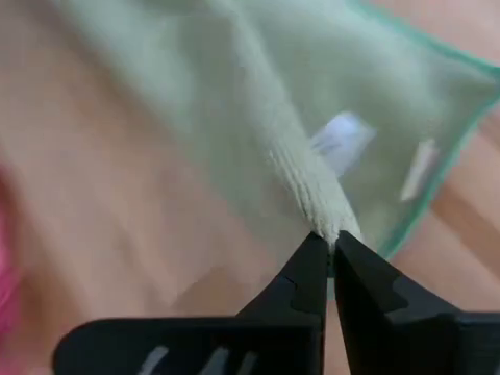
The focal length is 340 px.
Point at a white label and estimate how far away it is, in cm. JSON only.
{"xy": [341, 141], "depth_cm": 18.0}
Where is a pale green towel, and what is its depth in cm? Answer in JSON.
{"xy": [248, 69], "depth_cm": 19.5}
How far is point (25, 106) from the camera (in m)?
0.224
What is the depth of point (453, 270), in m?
0.159
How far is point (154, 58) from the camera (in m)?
0.210
